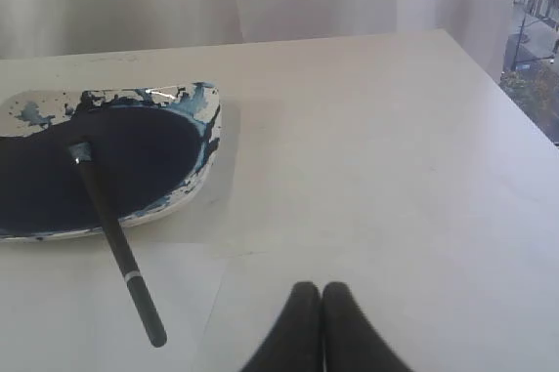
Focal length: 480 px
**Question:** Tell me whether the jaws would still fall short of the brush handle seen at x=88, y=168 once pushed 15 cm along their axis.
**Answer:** yes

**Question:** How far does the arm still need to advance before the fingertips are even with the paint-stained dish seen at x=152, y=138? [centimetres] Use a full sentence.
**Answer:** Along the tool axis, the paint-stained dish seen at x=152, y=138 sits beyond the tool tip by 36.3 cm.

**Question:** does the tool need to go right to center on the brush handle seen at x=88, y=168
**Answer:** no

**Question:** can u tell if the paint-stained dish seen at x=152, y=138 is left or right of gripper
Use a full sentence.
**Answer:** The lateral correction needed for the paint-stained dish seen at x=152, y=138 is to the left.

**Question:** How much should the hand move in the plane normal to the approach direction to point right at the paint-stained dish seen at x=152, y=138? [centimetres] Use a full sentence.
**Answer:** Move the gripper 15.3 cm to the left and 4.3 cm down.

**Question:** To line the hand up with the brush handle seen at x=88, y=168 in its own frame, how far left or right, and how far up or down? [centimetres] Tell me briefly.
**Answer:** Go 19.4 cm to the left and 5.7 cm down.

